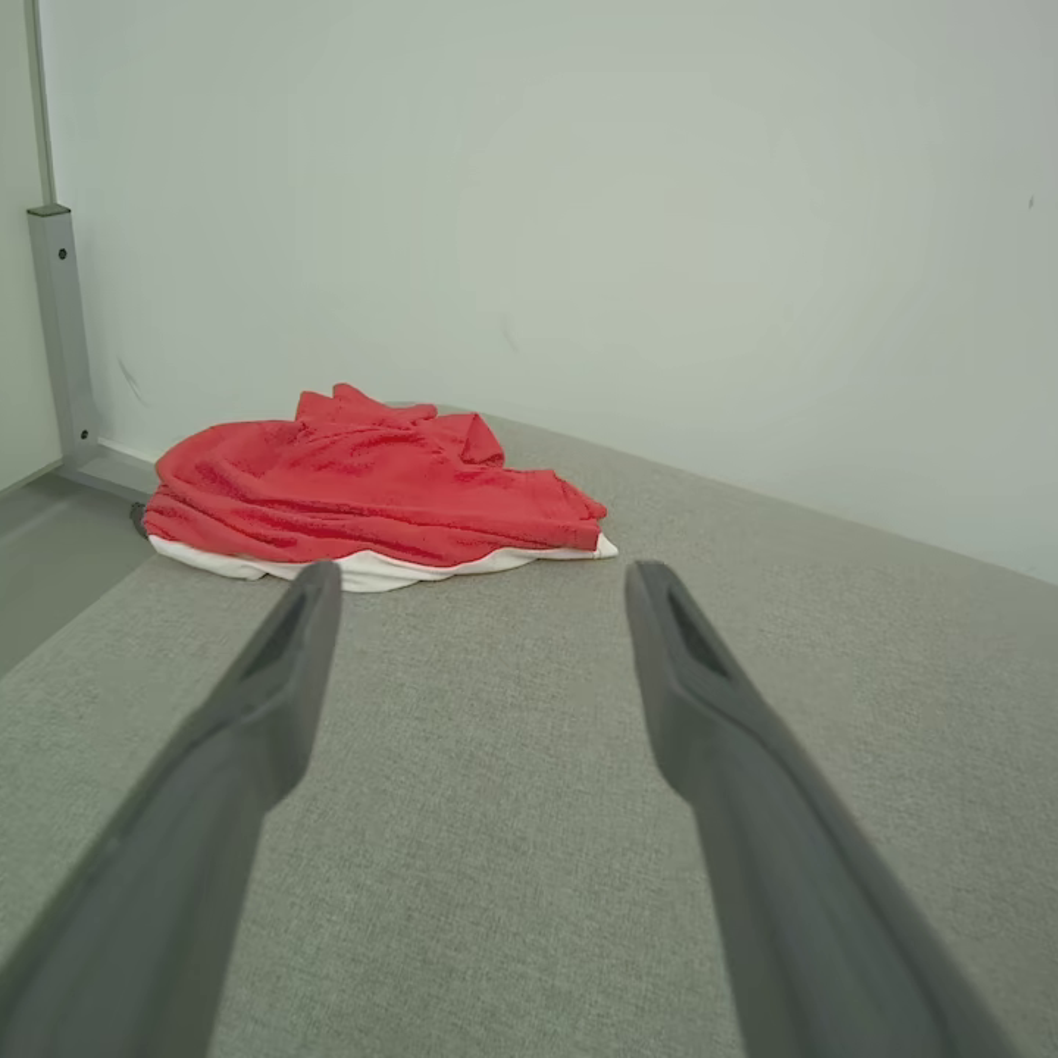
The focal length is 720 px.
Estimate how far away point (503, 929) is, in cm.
24.0
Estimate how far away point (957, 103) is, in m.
0.524
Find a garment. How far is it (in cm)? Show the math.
Position in the image: (366, 490)
Opposite edges: (158, 465), (603, 518)
Apparent size = sqrt((603 - 158)^2 + (518 - 465)^2) = 448 px
Actual size: about 26.3 cm
Distance = focal length * actual size / apparent size = 720 * 26.3 / 448 = 42.3 cm
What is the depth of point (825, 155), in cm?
56.4
